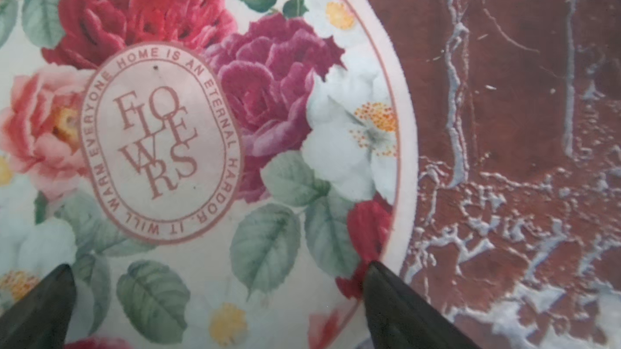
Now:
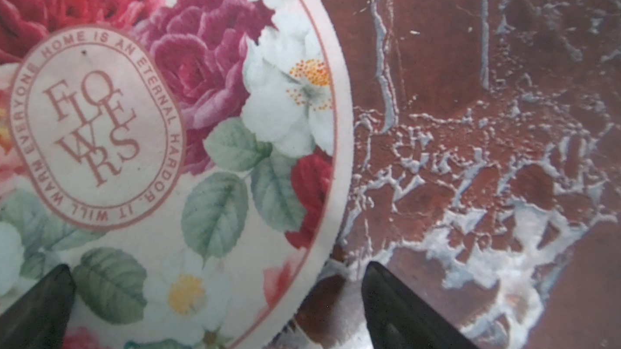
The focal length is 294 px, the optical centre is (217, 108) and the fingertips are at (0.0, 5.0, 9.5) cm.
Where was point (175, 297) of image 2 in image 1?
[216, 326]
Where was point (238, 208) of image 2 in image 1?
[289, 244]
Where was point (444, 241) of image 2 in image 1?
[513, 317]
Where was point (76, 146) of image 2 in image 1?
[137, 156]
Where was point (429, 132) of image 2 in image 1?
[501, 194]
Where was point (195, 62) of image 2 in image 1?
[260, 90]
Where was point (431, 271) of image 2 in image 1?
[497, 348]
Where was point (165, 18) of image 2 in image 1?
[235, 45]
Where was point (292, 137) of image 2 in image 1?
[352, 179]
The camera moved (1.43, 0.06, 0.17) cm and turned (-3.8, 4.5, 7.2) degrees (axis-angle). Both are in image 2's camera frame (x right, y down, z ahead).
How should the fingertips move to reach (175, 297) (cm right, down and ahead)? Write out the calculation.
Same point in image 1: (216, 326)
Lens distortion: small
With the camera's turn undone = (216, 326) rotated by (3.8, -4.5, -7.2) degrees = (218, 297)
Shift in x = 218 - 175 = 43 px
Pixels from centre = 218 - 217 = 1 px
Depth = (focal length * move right - pixels from centre * move ahead) / shift = (294 * 1.43 - 1 * 0.17) / 43 = (420.42 - 0.17) / 43 = 420.25 / 43 = 9.8 cm
Right of the camera ~ -1.4 cm
Down from the camera ~ 5.9 cm
From the fingertips = (right, down, depth) - fingertips = (-1.4, 5.9, 9.8) - (0.0, 5.0, 9.5) = (-1.4, 0.9, 0.3) cm
Between the fingers? yes
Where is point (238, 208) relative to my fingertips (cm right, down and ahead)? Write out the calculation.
Same point in image 1: (289, 244)
Lens distortion: small
With the camera's turn undone = (289, 244) rotated by (3.8, -4.5, -7.2) degrees = (278, 211)
Shift in x = 278 - 238 = 40 px
Pixels from centre = 278 - 217 = 61 px
Depth = (focal length * move right - pixels from centre * move ahead) / shift = (294 * 1.43 - 61 * 0.17) / 40 = (420.42 - 10.37) / 40 = 410.05 / 40 = 10.3 cm
Right of the camera ~ 0.7 cm
Down from the camera ~ 3.3 cm
From the fingertips = (right, down, depth) - fingertips = (0.7, 3.3, 10.3) - (0.0, 5.0, 9.5) = (0.7, -1.7, 0.8) cm
Between the fingers? maybe
